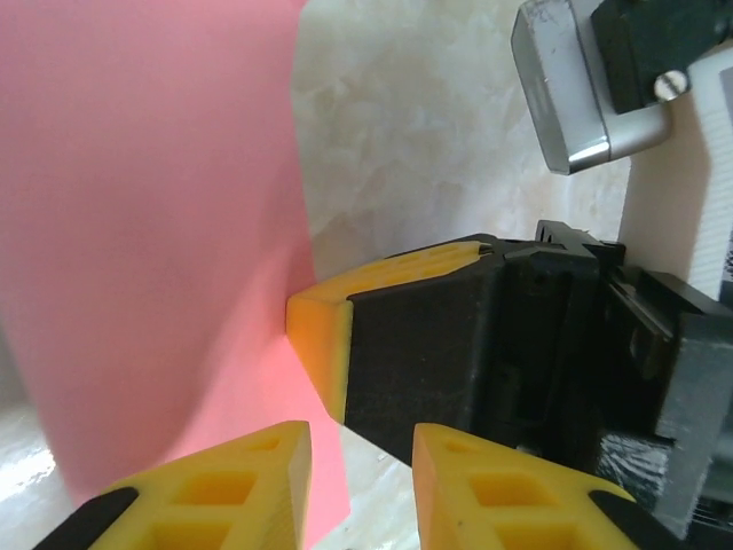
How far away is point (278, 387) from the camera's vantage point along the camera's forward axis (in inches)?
5.88

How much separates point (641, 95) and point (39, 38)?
0.12 m

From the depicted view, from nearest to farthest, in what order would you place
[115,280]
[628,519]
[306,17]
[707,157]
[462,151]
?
[628,519] → [707,157] → [115,280] → [306,17] → [462,151]

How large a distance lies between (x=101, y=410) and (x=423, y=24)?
6.48 inches

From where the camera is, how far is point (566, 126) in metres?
0.10

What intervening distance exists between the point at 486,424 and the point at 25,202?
4.42 inches

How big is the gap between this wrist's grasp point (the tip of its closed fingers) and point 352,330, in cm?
2.6

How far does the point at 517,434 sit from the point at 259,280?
83 millimetres

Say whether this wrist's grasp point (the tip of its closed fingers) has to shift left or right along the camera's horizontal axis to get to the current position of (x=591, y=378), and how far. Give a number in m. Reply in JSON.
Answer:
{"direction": "right", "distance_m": 0.045}

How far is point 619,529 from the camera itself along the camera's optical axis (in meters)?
0.05

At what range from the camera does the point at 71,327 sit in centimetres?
10.4

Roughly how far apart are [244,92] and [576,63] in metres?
0.08

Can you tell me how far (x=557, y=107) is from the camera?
0.10m

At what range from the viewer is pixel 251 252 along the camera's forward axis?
0.439 ft

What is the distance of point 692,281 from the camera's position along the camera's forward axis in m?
0.09

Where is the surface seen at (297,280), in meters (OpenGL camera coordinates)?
(-0.020, 0.000, -0.147)

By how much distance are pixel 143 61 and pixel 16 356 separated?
73 mm

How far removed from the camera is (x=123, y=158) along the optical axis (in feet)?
0.35

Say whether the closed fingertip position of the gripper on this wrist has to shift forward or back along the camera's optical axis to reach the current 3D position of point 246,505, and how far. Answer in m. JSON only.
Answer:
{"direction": "back", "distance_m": 0.034}

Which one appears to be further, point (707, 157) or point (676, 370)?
point (707, 157)

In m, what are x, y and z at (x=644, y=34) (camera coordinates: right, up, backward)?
(0.051, 0.043, -0.079)

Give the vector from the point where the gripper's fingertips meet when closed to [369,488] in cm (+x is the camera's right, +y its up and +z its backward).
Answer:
(0.4, -5.5, -9.8)

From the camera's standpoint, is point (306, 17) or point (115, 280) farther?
point (306, 17)

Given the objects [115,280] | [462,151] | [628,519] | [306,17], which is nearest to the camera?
[628,519]

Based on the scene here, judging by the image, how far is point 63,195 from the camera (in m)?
0.10

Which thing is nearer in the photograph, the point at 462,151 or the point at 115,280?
the point at 115,280

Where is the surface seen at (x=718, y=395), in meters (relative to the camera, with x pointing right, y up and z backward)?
(0.054, -0.017, -0.067)
